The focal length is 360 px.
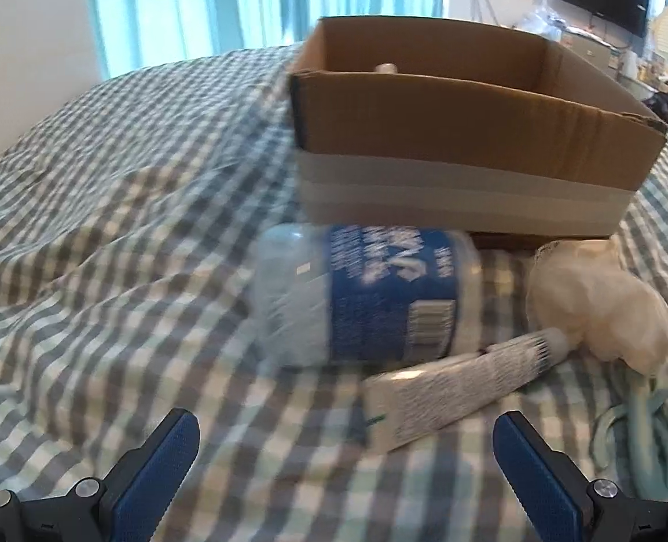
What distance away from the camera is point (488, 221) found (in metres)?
0.19

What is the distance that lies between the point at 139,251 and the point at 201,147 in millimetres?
133

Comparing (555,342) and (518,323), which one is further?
(518,323)

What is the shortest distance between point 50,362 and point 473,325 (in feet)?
0.69

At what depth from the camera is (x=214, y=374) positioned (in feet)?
0.47

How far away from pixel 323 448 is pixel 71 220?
27.2cm

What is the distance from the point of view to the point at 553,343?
148 mm

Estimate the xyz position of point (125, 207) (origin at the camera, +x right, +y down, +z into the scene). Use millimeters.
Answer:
(-159, -52, 237)

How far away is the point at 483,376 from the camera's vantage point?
13.1cm

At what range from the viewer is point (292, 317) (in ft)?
0.44

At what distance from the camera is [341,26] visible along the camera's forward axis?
26.3 cm

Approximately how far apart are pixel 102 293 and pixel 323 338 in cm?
14.6

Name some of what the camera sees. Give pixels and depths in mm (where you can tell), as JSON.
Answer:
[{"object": "white tube", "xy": [452, 390], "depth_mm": 127}, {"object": "cardboard box", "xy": [475, 158], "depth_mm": 161}, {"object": "white mesh pouf", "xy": [602, 314]}, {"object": "blue label", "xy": [359, 297], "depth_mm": 130}]

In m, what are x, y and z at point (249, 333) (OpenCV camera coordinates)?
(-0.041, 0.030, 0.168)

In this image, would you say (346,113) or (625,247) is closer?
(346,113)

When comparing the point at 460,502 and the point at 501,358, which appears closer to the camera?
the point at 460,502

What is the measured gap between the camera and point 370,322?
0.431 feet

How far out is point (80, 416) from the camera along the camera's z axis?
0.421 feet
